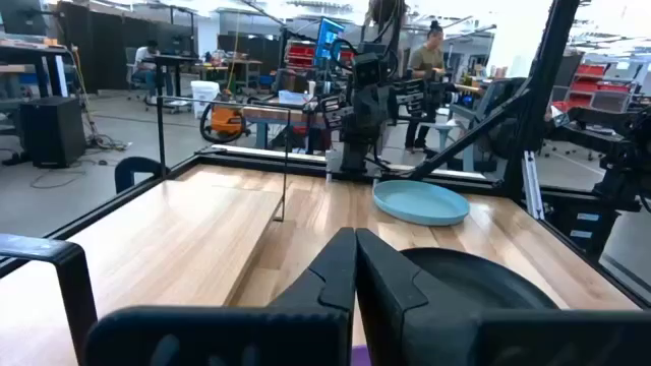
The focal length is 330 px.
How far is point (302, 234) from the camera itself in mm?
505

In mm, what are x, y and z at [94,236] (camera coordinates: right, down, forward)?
(-265, 58, 370)

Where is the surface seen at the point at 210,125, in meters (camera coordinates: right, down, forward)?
(-1.498, -0.766, 4.188)

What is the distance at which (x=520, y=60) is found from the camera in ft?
13.127

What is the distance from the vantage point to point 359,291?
90mm

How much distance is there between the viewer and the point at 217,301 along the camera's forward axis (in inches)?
11.36

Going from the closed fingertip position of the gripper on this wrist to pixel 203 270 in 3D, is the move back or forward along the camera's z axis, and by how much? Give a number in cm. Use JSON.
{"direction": "forward", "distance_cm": 21.7}

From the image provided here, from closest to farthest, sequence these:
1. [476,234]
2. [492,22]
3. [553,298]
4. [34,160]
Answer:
[553,298] < [476,234] < [34,160] < [492,22]

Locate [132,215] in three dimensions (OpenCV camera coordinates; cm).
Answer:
(-25.2, 3.8, 42.3)

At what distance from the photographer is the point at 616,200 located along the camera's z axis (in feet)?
2.405

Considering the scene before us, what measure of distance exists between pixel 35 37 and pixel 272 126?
326.7cm

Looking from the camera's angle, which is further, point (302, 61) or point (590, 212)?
point (302, 61)

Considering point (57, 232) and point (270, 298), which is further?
point (57, 232)

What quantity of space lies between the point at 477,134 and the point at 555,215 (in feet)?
0.904

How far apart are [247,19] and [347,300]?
508.3 cm

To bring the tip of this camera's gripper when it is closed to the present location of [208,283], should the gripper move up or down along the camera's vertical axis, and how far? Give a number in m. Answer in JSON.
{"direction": "down", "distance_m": 0.073}

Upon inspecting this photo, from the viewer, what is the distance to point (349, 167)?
0.758 metres

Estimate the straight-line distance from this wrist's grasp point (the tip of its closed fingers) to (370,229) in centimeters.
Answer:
44.4

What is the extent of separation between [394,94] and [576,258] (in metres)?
0.396

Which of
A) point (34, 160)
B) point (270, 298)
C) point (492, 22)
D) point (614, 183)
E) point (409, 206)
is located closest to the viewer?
point (270, 298)

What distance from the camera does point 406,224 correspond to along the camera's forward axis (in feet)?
1.889

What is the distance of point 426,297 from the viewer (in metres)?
0.062

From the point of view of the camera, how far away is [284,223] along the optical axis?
0.535m

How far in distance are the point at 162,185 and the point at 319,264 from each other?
512mm

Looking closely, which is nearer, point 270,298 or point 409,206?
point 270,298

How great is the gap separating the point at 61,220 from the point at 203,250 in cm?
238.9

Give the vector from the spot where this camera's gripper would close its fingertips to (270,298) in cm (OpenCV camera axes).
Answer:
(-7.4, 10.5, 25.4)
